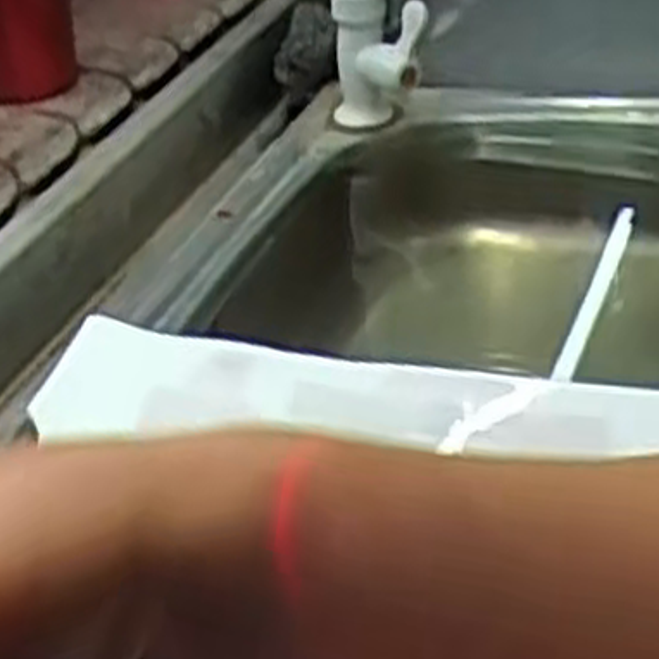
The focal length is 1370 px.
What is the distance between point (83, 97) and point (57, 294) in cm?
26.0

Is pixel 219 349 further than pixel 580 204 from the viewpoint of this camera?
No

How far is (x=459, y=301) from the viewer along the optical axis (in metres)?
0.938

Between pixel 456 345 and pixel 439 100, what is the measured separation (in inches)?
6.75

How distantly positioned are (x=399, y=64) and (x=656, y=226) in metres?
0.198

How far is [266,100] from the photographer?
1045mm

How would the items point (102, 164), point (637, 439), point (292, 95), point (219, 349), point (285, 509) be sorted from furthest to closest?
point (292, 95) > point (102, 164) > point (219, 349) > point (637, 439) > point (285, 509)

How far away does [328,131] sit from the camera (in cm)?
96.5

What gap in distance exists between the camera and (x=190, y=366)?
2.054ft

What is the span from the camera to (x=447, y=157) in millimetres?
959

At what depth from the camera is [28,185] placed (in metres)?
0.853

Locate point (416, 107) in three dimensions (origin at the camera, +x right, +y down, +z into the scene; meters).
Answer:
(0.060, -0.153, 0.963)

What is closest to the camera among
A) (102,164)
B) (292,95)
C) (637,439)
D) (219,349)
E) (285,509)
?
(285,509)

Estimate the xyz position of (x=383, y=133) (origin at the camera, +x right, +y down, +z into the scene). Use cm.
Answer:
(3.7, -13.4, 95.2)

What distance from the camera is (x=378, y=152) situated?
94.4 centimetres

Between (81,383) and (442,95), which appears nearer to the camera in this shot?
(81,383)

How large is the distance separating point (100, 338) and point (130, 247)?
241mm

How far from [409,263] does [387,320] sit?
0.219 feet

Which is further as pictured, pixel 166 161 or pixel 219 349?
pixel 166 161

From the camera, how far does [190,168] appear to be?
955 millimetres

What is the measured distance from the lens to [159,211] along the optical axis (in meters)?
0.926

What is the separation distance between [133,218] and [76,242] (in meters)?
0.079

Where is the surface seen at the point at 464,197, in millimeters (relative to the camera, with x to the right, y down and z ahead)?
(95, -92, 971)
